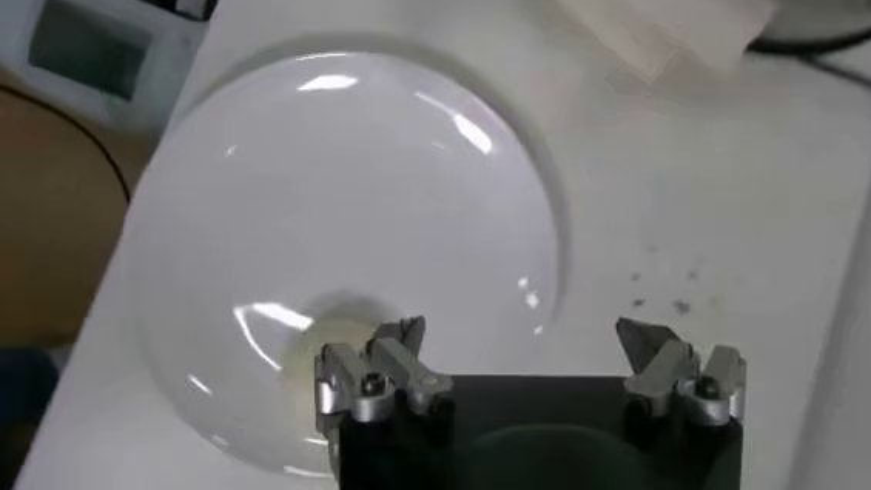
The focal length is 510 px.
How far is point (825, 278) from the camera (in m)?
0.47
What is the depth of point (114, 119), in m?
0.88
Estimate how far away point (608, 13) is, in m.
0.30
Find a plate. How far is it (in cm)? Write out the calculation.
Position in the image: (341, 208)
Endpoints: (145, 352), (523, 147)
Size in pixels = sqrt((523 - 145)^2 + (352 - 147)^2) = 430 px
True size ≈ 31.3 cm
Depth = focal length * true size / size in pixels = 510 * 31.3 / 430 = 37.1 cm
